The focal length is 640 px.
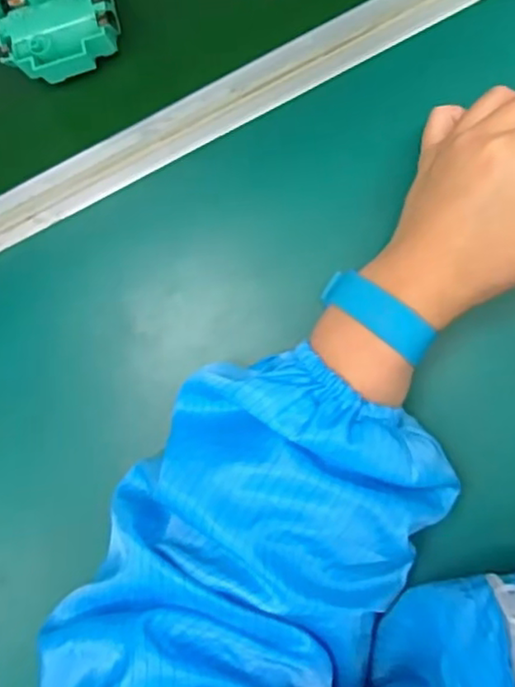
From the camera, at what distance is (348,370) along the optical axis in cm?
31.7

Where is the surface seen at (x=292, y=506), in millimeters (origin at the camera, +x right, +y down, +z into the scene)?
(16, 70, 301)

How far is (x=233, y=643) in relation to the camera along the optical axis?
0.298m

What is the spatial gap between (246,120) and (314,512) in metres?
0.240

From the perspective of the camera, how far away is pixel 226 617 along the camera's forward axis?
11.80 inches

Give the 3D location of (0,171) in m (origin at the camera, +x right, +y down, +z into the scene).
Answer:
(-0.183, -0.123, 0.446)

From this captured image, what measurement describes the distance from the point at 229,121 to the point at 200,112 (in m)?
0.020

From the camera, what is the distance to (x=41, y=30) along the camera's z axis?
1.279 ft

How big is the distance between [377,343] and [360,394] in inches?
1.01

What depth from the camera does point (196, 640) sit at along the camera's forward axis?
29.6cm

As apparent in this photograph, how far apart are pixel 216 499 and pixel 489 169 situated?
198 mm

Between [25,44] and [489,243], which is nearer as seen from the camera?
[489,243]

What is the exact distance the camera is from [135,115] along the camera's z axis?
432 millimetres

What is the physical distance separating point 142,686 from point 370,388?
152 mm

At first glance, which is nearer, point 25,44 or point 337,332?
point 337,332

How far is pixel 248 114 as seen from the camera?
1.303 feet

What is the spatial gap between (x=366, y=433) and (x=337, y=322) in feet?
0.188

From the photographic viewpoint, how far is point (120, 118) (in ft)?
1.419

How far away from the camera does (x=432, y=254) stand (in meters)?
0.316

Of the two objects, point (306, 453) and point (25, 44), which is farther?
point (25, 44)

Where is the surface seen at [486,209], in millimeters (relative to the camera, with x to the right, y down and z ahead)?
(111, -65, 304)
